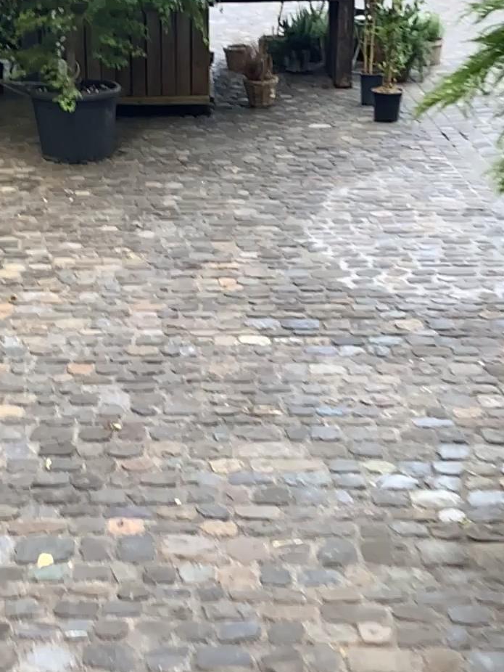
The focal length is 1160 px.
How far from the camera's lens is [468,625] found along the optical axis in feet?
8.50

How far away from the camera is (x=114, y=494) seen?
304 centimetres

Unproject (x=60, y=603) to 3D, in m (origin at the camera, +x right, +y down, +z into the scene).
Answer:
(-0.43, 0.60, 2.58)

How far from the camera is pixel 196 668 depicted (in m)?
2.40

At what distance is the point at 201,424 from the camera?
135 inches

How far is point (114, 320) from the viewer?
13.6 ft

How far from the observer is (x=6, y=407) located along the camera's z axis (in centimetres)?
348

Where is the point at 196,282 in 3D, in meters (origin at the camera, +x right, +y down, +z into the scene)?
(-0.22, -0.21, 4.54)

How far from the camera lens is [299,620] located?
2.58 meters

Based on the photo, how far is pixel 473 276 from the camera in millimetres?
4663

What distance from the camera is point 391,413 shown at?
11.6 ft
